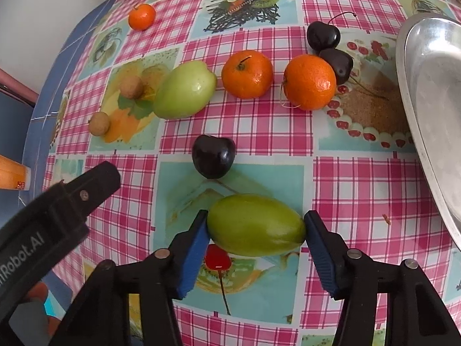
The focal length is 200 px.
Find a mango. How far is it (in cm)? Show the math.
Location: (245, 225)
Endpoints: (207, 225), (304, 225)
Span in pixels = 304 - 207 = 97 px
Real span ≈ 5.3 cm
Depth = focal length · real span / span in pixels = 200 · 5.3 / 97 = 10.9 cm
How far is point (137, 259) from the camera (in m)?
0.14
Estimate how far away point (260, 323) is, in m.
0.11
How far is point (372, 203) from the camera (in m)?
0.12
